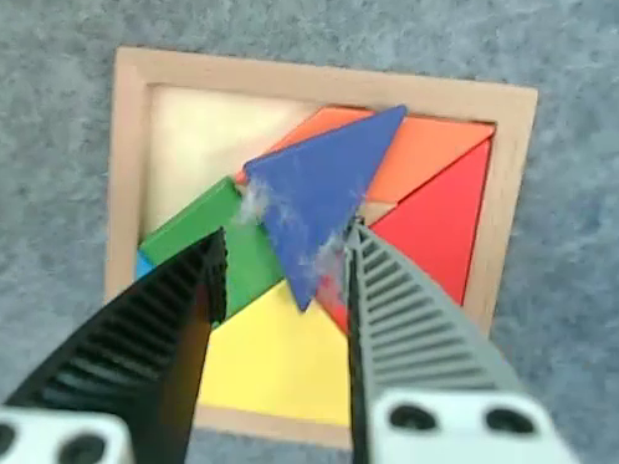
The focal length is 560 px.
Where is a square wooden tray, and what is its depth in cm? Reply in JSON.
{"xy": [127, 178], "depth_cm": 17.3}
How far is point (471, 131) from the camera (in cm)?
15.8
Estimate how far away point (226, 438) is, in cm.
19.7
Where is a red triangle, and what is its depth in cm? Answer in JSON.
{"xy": [439, 228], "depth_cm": 16.5}
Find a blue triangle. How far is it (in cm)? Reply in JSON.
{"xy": [323, 178], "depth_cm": 16.1}
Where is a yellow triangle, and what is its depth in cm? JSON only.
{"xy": [274, 360], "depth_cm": 18.0}
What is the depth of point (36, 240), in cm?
18.9
